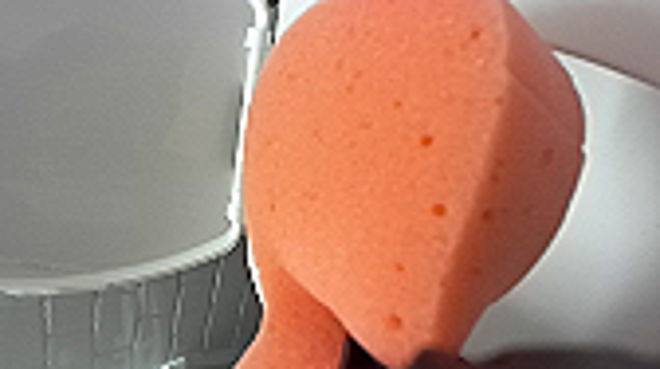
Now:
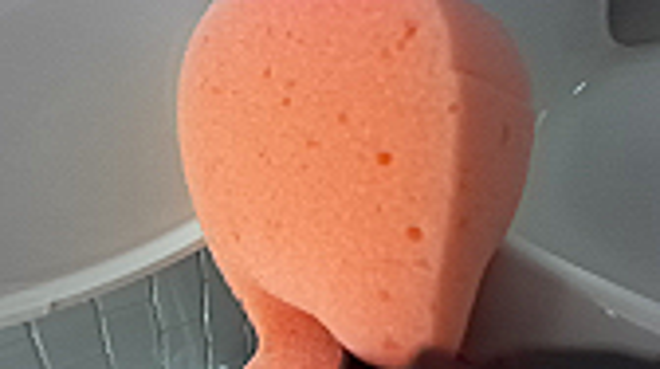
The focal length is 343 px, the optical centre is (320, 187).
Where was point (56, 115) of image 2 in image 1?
[134, 186]
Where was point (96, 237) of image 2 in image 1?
[139, 251]
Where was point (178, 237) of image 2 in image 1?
[182, 257]
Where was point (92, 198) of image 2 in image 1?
[142, 230]
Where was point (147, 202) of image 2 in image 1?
[169, 236]
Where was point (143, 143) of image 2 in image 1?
[174, 205]
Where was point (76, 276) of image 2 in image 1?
[124, 270]
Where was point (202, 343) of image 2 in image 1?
[167, 334]
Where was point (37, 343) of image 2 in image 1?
[45, 311]
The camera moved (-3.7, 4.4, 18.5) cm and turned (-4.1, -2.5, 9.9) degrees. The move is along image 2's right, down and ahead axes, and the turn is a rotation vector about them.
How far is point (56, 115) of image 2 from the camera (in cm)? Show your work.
Match in image 1: (134, 186)
Lens distortion: small
Corrected for the turn = (134, 186) rotated by (4.1, 2.5, -9.9) degrees = (153, 192)
Disparity in x = 153 - 56 = 97 px
Pixels from centre = 153 - 320 = -167 px
Depth = (focal length * move right - pixels from centre * move ahead) / disparity = (343 * (-3.7) - (-167) * 18.5) / 97 = (-1269.1 - (-3089.5)) / 97 = 1820.4 / 97 = 18.8 cm
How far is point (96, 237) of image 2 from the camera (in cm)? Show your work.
Match in image 1: (139, 251)
Lens distortion: small
Corrected for the turn = (139, 251) rotated by (4.1, 2.5, -9.9) degrees = (171, 253)
Disparity in x = 171 - 96 = 75 px
Pixels from centre = 171 - 320 = -149 px
Depth = (focal length * move right - pixels from centre * move ahead) / disparity = (343 * (-3.7) - (-149) * 18.5) / 75 = (-1269.1 - (-2756.5)) / 75 = 1487.4 / 75 = 19.8 cm
